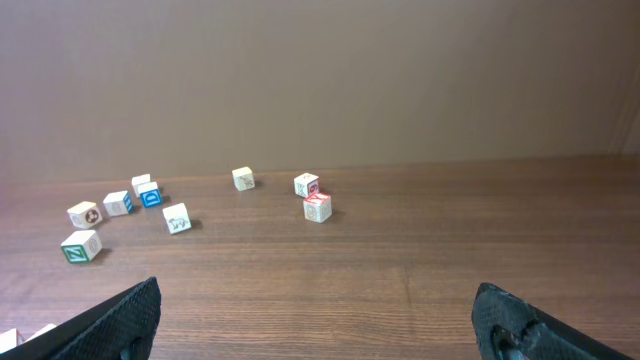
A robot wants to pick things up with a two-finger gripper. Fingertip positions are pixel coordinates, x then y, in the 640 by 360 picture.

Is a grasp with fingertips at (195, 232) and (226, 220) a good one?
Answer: No

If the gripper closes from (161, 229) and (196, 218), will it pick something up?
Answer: Yes

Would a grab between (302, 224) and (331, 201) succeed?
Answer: Yes

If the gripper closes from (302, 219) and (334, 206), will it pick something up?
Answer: Yes

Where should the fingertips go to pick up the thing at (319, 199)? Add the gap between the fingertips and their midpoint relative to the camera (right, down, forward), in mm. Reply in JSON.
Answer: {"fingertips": [[297, 214], [338, 210]], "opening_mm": 60, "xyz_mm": [2, 48, 476]}

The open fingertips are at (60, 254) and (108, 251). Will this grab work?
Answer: Yes

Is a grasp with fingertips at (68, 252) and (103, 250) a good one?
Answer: Yes

